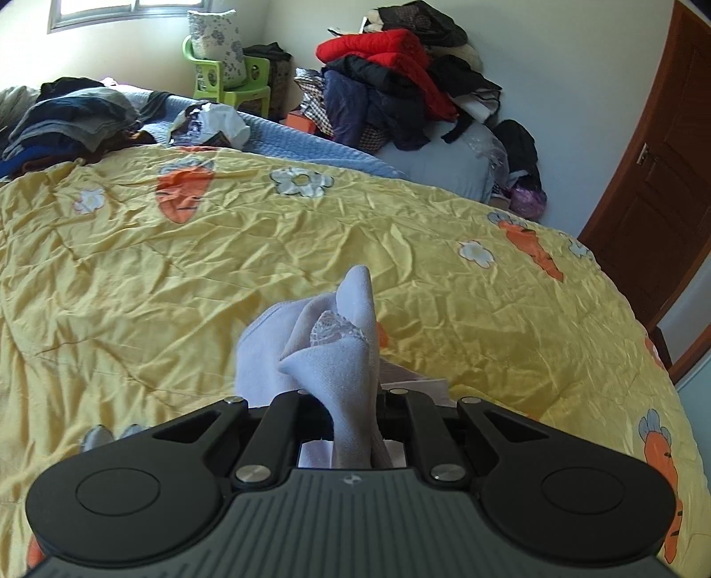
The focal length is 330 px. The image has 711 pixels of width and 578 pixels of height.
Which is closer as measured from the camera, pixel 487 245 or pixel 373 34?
pixel 487 245

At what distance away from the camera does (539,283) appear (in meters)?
0.46

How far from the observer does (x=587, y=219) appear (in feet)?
5.22

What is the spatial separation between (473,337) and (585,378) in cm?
17.1

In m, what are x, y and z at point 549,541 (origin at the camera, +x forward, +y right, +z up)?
(0.035, 0.032, -0.039)

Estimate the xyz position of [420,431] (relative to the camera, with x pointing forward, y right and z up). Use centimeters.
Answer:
(7.5, 1.7, -3.3)

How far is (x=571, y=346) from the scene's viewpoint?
0.36 metres

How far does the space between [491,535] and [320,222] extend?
0.41 m

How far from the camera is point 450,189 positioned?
1.39 meters

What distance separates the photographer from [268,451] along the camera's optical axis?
0.213 ft

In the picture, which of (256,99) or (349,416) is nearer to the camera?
(349,416)

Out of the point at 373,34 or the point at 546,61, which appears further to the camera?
the point at 546,61

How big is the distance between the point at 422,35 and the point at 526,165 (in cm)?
83.8

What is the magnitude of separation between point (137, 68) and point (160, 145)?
162.5 centimetres

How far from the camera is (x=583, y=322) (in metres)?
0.41

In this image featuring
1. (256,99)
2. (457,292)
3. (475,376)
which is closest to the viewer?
(475,376)

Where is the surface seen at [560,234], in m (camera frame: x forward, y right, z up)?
(0.619, 0.459, 0.135)

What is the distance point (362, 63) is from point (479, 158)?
0.66 meters

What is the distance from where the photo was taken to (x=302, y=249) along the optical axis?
37.9 cm

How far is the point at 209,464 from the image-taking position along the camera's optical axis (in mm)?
61

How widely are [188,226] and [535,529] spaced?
1.328 ft

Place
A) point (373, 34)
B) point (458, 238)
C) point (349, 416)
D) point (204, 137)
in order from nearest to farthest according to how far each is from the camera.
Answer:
point (349, 416)
point (458, 238)
point (204, 137)
point (373, 34)

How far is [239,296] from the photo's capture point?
296mm
